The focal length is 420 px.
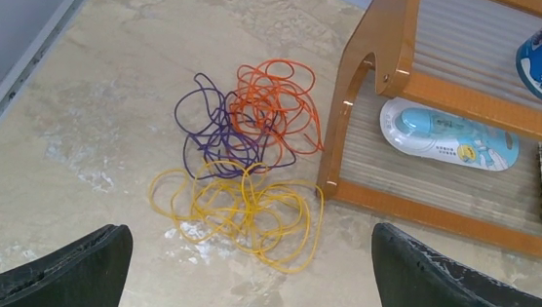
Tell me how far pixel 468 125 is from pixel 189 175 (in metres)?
0.307

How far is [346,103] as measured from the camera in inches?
16.41

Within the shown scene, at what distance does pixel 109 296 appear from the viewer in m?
0.126

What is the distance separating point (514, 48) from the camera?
0.341m

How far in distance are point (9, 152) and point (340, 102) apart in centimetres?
32.0

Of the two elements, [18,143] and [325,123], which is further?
[325,123]

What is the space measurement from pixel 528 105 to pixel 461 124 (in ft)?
0.459

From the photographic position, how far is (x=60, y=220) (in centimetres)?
37.2

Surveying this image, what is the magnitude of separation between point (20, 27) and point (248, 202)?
1.010 ft

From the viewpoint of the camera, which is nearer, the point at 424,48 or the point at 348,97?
the point at 424,48

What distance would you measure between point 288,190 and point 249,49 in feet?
0.561

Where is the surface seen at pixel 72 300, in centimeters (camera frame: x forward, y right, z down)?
(10.2, -4.9, 3.6)

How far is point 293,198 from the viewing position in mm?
421

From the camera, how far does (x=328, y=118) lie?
464 millimetres

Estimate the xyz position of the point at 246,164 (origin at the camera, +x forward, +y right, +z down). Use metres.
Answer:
(0.422, -0.025, 0.011)

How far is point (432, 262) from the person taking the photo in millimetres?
103

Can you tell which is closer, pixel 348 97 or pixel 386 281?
pixel 386 281

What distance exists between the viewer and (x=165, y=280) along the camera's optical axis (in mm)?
370

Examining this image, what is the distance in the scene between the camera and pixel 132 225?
0.382m

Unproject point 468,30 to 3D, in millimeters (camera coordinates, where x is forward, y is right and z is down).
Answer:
(342, 161, -100)

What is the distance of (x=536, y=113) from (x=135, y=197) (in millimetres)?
344

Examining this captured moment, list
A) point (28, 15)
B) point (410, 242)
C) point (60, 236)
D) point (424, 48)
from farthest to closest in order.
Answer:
point (28, 15) → point (60, 236) → point (424, 48) → point (410, 242)

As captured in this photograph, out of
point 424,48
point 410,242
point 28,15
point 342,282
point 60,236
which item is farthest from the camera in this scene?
point 28,15
